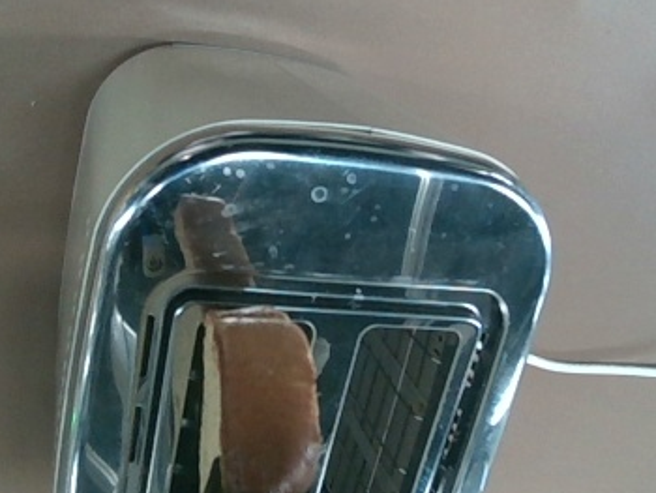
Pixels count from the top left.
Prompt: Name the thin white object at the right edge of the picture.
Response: A power cord

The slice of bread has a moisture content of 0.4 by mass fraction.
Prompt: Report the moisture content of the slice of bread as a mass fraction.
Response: 0.4

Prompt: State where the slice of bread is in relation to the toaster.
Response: In a toaster slot

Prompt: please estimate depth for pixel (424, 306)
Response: The range from the camera to pixel (424, 306) is 9.1 in.

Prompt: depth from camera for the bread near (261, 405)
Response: The bread near (261, 405) lies at roughly 5.2 in from the camera.

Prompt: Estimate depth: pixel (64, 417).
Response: The depth of pixel (64, 417) is 8.6 in.

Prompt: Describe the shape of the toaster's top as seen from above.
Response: Rectangular with rounded corners

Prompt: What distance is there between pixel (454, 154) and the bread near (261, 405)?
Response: A straight line from pixel (454, 154) to the bread near (261, 405) would be 4.8 in long.

